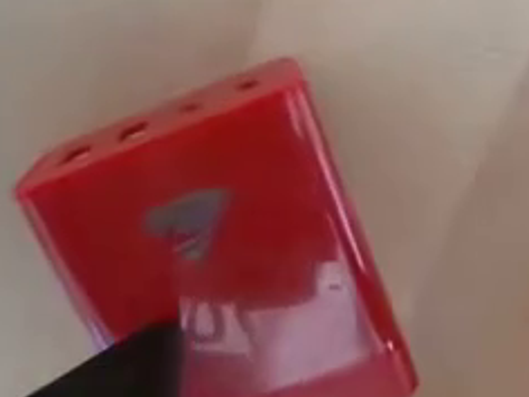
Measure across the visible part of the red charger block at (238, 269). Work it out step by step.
True span ~ 4.2 cm
Endpoints: (90, 327), (357, 223)
Apparent span = sqrt((357 - 90)**2 + (327 - 223)**2) = 287 px
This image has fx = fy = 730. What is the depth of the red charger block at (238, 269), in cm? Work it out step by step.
Depth = focal length * true span / apparent span = 730 * 4.2 / 287 = 10.7 cm
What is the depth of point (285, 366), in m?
0.11
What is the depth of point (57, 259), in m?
0.10
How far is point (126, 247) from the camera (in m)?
0.10
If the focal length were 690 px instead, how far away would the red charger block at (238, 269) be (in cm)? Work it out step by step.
Depth = focal length * true span / apparent span = 690 * 4.2 / 287 = 10.1 cm
